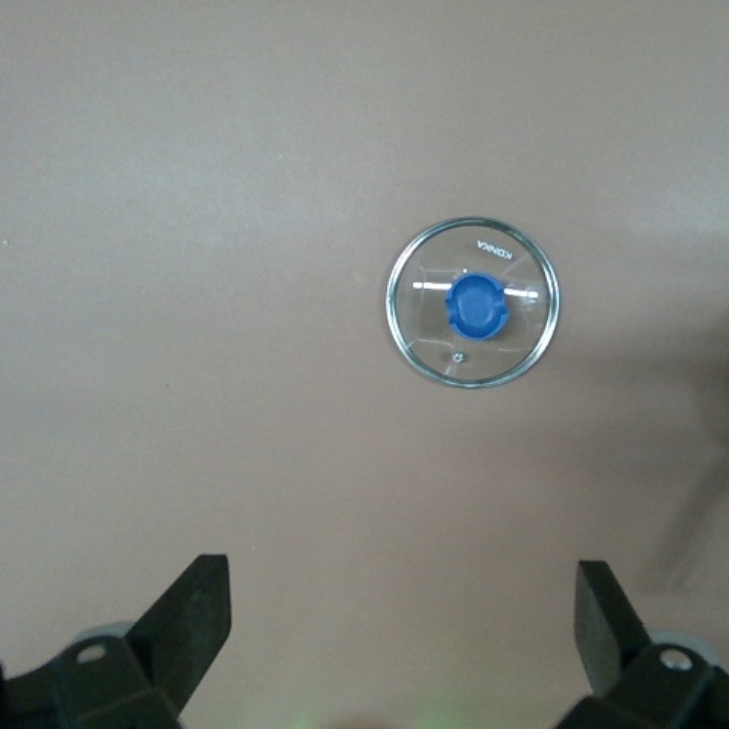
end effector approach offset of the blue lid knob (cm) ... 38.3
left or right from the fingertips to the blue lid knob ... right
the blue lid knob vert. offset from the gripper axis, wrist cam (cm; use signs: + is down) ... -8.3
